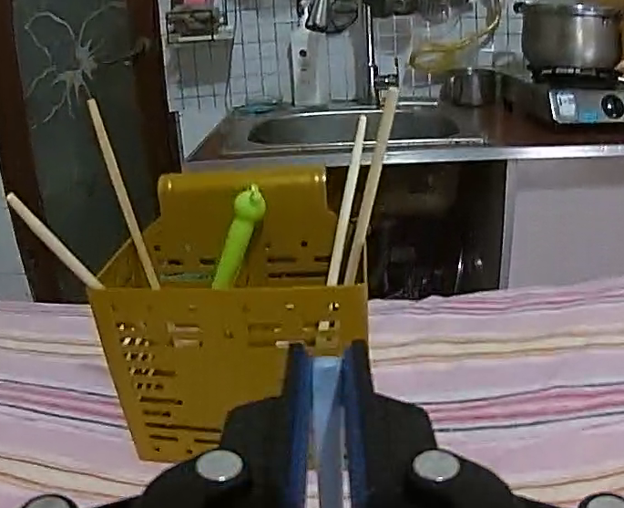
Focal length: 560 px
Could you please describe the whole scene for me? A mustard-yellow perforated plastic holder stands on a pink striped cloth, with several pale sticks and a bright green handle poking out of it. The dark jaws of a gripper reach in from the bottom of the view. Behind the cloth is a kitchen counter with a metal sink, a stove and a large pot.
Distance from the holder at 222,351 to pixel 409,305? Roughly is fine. 23 cm
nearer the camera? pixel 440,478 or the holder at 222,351 Pixel 440,478
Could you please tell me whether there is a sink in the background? Yes, there is a metal sink.
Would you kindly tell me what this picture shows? It shows a gripper in front of a yellow plastic holder with pale sticks and a green-handled item in it, set on a striped cloth in a kitchen.
